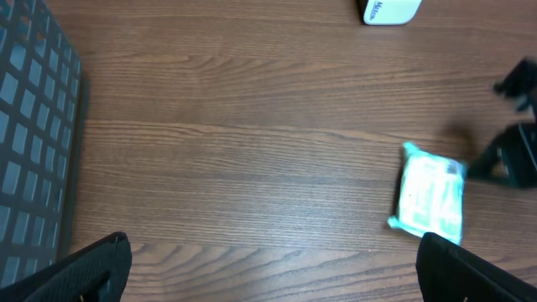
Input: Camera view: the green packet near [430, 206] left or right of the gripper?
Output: Right.
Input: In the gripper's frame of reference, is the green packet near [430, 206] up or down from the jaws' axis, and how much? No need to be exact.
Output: Down by 12 centimeters.
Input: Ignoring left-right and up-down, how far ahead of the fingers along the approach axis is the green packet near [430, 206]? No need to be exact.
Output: 18 centimeters.
